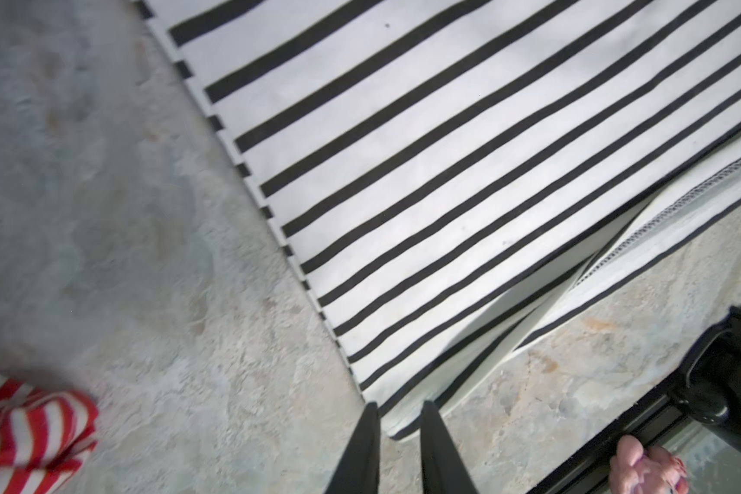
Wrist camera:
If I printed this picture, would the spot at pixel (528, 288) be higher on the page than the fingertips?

yes

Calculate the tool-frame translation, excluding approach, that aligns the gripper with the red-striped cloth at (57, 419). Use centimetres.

left: 14.4, down: 2.8

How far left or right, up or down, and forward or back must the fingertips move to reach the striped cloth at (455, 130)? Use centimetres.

right: 2.9, up: 7.2, forward: 8.7

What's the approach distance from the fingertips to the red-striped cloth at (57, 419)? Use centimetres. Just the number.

2.0

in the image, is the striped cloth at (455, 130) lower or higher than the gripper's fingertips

higher

